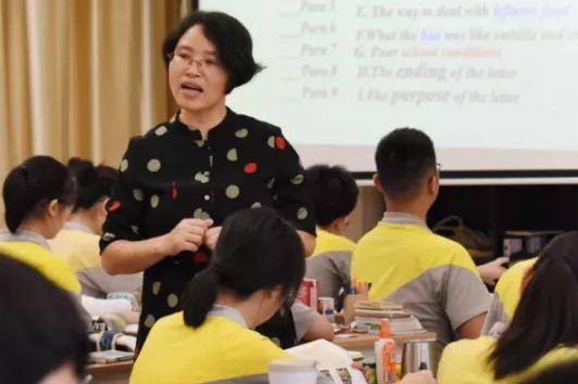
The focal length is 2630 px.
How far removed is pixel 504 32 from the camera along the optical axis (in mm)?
12903

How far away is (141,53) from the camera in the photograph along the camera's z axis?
13.7 metres

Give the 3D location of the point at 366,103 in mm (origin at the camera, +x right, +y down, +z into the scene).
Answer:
(384, -438, 13023)

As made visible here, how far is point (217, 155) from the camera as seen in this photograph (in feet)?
21.9

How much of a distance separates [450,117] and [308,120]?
2.34ft

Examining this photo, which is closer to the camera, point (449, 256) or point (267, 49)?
point (449, 256)

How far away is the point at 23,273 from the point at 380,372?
4823 mm

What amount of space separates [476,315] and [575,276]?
2.95m

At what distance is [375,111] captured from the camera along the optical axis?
13.0 meters

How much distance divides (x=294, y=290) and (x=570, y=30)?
7.16 meters

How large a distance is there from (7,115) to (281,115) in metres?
1.37

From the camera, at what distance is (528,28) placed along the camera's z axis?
508 inches

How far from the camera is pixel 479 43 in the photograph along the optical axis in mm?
12925

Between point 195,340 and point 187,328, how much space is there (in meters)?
0.07

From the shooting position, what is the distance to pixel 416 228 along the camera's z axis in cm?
858

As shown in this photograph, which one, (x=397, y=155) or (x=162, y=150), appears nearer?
(x=162, y=150)

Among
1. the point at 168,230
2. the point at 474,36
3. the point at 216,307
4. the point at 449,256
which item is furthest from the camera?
the point at 474,36

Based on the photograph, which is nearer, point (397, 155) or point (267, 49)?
point (397, 155)

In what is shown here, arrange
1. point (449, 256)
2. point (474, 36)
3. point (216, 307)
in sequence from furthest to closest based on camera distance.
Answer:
1. point (474, 36)
2. point (449, 256)
3. point (216, 307)

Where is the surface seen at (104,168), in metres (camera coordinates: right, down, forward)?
(-0.81, -0.10, 11.52)

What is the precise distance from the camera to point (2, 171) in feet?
42.7

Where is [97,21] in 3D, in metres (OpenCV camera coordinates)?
(-0.98, -0.87, 13.36)

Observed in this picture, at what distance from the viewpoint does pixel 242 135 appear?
6711 mm
